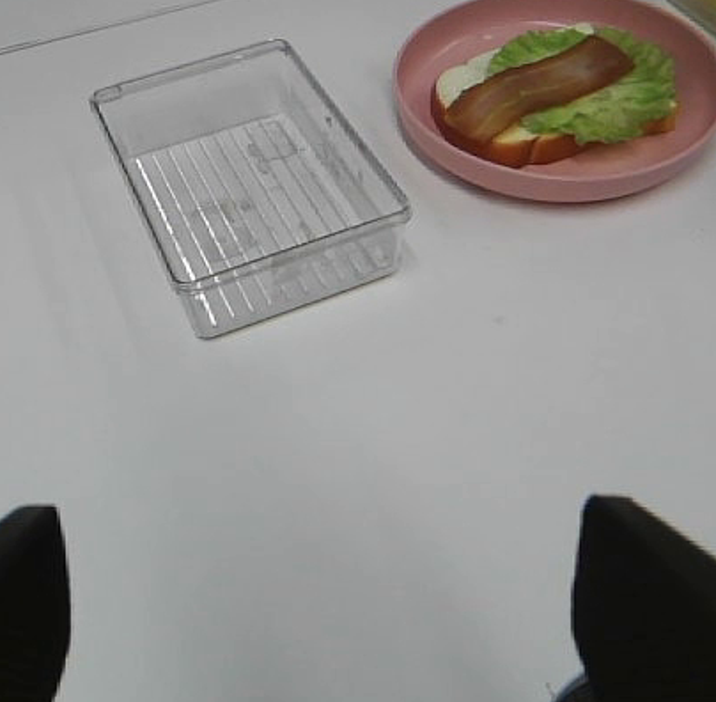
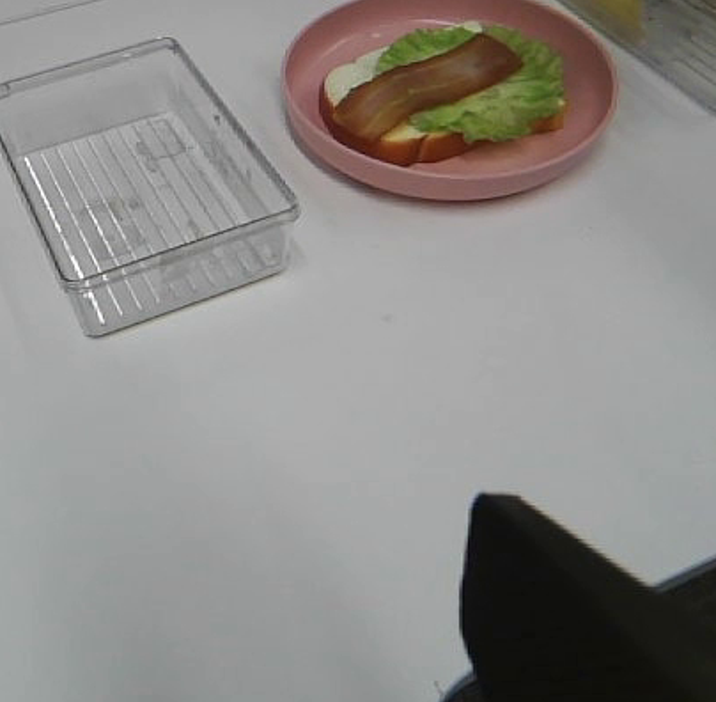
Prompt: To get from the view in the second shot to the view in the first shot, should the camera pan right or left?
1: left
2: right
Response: 1

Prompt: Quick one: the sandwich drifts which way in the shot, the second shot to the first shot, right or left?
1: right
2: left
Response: 1

